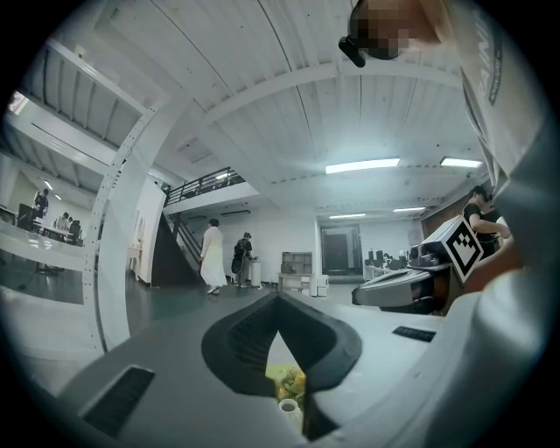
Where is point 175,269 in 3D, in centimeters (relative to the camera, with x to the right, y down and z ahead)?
(-285.8, 125.3, 294.5)

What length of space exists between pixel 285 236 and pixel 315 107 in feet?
10.858

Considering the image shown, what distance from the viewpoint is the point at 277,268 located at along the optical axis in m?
3.845

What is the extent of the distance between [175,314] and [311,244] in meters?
3.428

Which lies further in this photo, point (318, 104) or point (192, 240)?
point (192, 240)

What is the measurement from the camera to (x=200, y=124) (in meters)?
1.373

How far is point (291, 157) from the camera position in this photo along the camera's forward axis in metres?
2.283

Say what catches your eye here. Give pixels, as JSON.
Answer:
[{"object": "vase", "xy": [288, 408]}]

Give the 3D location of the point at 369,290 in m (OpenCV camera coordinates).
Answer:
(0.119, 0.089, 0.145)

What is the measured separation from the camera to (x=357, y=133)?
161.0 centimetres

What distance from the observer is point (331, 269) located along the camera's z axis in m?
5.874

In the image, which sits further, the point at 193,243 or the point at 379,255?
the point at 193,243

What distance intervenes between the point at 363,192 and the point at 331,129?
7.822 ft

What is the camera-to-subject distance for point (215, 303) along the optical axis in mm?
1991

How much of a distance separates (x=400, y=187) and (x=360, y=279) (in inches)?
161.68

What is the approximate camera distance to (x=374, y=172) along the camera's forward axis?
244.4 centimetres

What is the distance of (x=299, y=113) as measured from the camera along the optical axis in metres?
1.433

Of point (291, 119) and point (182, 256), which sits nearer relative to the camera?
point (291, 119)
